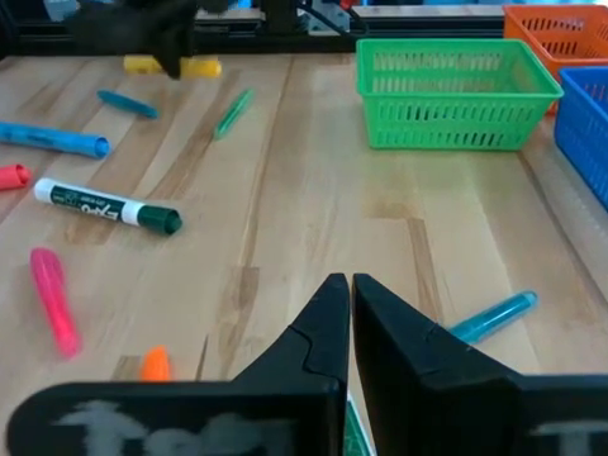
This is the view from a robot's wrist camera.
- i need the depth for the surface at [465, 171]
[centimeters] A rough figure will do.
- 32 cm
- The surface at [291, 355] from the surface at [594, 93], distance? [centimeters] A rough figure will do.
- 38 cm
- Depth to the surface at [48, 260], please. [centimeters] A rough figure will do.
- 27 cm
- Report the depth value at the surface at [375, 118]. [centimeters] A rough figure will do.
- 33 cm
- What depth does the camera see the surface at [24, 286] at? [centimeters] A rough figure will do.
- 26 cm
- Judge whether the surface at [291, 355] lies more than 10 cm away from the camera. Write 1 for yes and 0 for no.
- 0
